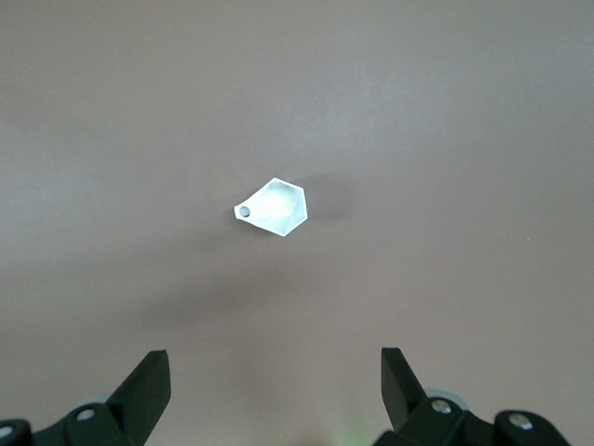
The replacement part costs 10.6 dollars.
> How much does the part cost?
10.6 dollars
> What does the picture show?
A small pale angular piece lies on a plain grey-brown surface, with two black gripper fingers at the bottom edge.
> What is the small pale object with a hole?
It is a flat, whitish, five-sided piece, like a tag or pendant, with a round hole near one end.
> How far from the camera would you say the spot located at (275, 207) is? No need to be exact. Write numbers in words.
Sixty-one centimetres
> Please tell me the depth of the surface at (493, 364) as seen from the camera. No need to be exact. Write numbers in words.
Sixty-seven centimetres
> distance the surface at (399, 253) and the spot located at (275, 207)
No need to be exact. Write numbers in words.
Twenty-three centimetres
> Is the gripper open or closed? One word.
Open
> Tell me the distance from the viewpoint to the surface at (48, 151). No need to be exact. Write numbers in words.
Sixty-one centimetres
